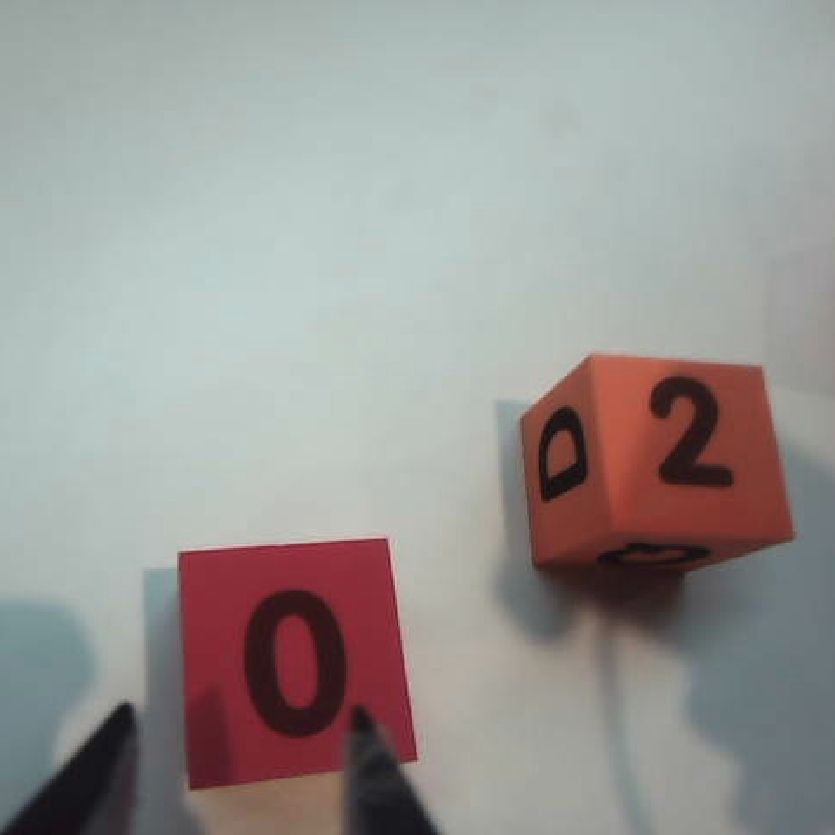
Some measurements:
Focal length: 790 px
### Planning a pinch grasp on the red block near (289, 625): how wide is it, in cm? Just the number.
4.9

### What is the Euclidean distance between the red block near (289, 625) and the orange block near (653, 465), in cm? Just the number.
10.5

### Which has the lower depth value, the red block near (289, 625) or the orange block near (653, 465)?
red block

